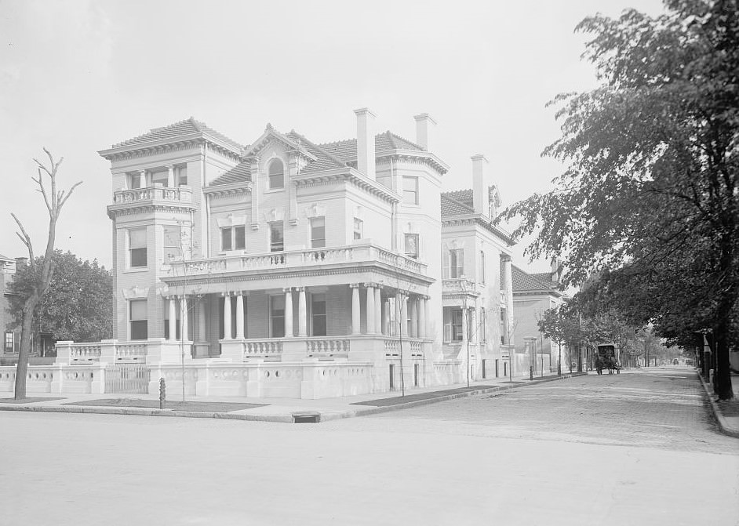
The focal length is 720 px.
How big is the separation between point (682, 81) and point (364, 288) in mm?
21891

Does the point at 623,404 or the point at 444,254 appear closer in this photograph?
the point at 623,404

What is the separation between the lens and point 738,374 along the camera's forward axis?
178 feet

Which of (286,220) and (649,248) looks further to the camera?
(286,220)

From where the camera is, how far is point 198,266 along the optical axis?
3538 cm

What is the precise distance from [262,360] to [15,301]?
138ft

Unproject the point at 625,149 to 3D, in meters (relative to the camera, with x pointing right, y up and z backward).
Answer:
(6.64, 2.95, -18.66)

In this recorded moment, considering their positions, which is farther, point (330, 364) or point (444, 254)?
point (444, 254)

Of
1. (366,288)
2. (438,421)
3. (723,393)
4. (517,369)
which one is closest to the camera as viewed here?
(438,421)

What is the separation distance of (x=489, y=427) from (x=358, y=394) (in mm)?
12937

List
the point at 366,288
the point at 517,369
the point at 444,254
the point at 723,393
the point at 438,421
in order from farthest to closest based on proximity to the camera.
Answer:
1. the point at 517,369
2. the point at 444,254
3. the point at 366,288
4. the point at 723,393
5. the point at 438,421

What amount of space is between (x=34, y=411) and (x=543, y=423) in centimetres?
1628

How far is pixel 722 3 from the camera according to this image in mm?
11117

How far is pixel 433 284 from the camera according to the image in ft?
145

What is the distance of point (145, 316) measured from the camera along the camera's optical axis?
125 ft

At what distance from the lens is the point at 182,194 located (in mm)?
38375

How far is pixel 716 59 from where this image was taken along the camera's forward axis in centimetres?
1157

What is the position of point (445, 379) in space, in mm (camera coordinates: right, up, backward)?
(4290, -6512, -40375)

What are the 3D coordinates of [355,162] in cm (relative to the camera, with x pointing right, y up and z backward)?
(-75, 551, -3953)

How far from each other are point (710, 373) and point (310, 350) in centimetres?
1888

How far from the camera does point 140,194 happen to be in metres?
38.2

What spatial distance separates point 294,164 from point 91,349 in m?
13.6

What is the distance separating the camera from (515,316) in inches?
3007
